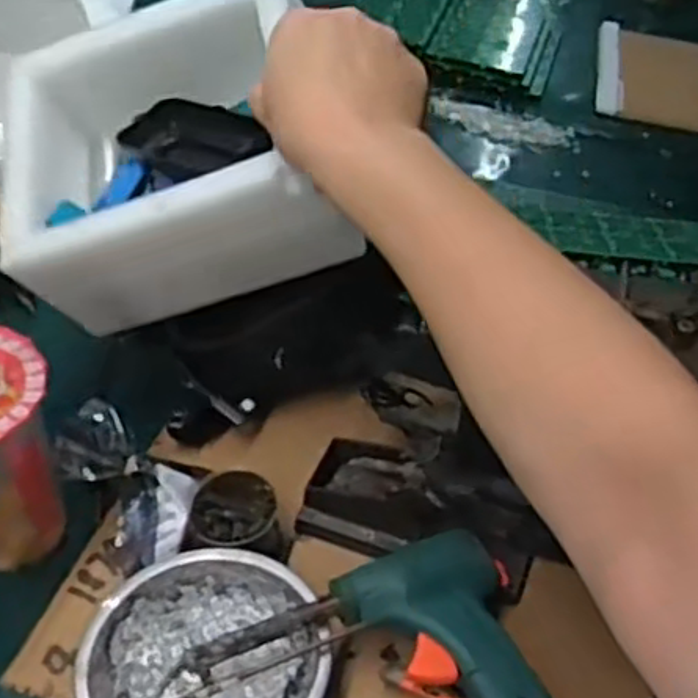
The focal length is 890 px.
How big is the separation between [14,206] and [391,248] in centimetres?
25.9

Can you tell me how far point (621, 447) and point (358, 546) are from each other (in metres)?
0.278

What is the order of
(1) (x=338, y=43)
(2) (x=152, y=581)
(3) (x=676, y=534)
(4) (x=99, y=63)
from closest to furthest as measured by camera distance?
1. (3) (x=676, y=534)
2. (1) (x=338, y=43)
3. (2) (x=152, y=581)
4. (4) (x=99, y=63)

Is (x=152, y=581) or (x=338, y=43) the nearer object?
(x=338, y=43)

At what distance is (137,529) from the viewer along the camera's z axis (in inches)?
21.61

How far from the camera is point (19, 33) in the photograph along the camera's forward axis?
66.7 centimetres

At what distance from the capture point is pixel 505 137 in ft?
3.109

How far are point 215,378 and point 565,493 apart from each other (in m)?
0.323

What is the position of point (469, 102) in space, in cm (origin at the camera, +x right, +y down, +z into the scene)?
(13.7, -27.6, 101.1)

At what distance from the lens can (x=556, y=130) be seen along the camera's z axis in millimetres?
964

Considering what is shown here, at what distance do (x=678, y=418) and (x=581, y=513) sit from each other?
0.053 metres

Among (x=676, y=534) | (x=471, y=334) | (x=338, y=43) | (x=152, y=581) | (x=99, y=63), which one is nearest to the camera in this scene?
(x=676, y=534)

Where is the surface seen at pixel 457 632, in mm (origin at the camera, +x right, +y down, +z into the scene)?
(59, 155, 474)

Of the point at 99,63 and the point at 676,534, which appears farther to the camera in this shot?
the point at 99,63

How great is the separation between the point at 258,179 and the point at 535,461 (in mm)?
226

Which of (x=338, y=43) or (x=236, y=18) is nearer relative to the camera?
(x=338, y=43)

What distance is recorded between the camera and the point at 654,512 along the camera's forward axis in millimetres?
305

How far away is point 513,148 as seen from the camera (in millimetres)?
929

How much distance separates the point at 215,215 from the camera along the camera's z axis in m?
0.510

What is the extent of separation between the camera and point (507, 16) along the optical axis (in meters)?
1.117

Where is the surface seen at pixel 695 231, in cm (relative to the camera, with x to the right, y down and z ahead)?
(28.8, -9.8, 71.8)

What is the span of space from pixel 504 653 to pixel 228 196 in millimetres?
290

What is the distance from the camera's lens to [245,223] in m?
0.514
